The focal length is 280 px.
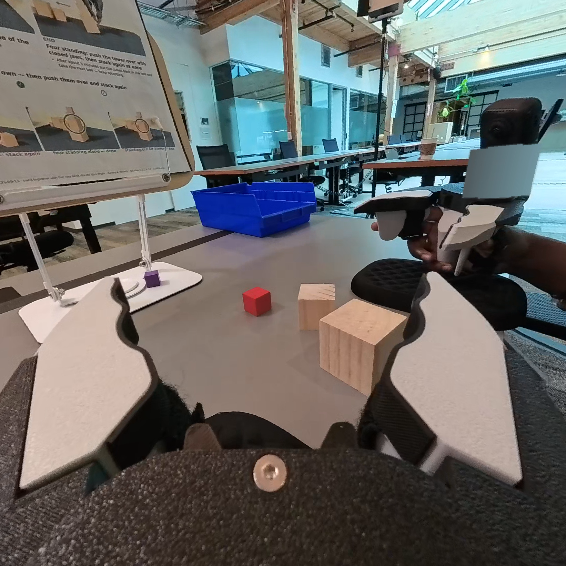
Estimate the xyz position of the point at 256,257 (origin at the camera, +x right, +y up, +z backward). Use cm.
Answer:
(-5.4, 5.1, -54.1)

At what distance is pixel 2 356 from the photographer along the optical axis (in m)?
0.294

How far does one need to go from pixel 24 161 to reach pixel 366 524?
417 mm

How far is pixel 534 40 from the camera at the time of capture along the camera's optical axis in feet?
16.394

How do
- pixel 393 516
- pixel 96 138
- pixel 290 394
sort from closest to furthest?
pixel 393 516 < pixel 290 394 < pixel 96 138

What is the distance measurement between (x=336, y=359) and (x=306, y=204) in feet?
1.962

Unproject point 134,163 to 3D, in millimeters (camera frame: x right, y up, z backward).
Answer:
(-207, 166, -375)

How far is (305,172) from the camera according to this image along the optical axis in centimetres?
348.1

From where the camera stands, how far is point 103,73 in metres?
0.348

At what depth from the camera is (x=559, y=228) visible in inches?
104.73

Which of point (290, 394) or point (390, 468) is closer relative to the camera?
point (390, 468)

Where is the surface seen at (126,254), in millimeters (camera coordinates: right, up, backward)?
(-356, 65, -611)

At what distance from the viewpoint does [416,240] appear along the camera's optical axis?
0.359 m

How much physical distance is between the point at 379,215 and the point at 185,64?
610.0cm

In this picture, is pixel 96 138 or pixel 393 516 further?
pixel 96 138

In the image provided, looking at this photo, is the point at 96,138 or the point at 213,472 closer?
the point at 213,472

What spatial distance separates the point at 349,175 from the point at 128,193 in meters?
4.869

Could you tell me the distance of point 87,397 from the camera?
66 mm

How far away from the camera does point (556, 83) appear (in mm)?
5148

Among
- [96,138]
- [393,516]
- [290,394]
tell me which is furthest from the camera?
[96,138]

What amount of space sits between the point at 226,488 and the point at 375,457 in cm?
2.7

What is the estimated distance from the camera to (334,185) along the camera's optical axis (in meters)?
4.390

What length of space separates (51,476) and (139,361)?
0.028 m
